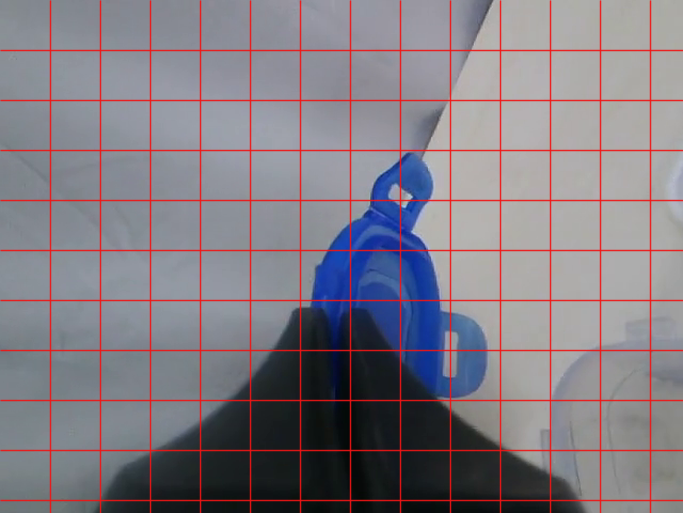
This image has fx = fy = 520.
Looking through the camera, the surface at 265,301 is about 49 centimetres away.
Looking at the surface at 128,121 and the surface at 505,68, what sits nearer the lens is the surface at 128,121.
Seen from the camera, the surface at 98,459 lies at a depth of 44 centimetres.
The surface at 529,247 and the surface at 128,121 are 32 centimetres apart.
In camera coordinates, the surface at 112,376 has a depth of 43 centimetres.
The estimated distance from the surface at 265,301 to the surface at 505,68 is 30 centimetres.
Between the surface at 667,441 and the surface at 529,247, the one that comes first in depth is the surface at 667,441.
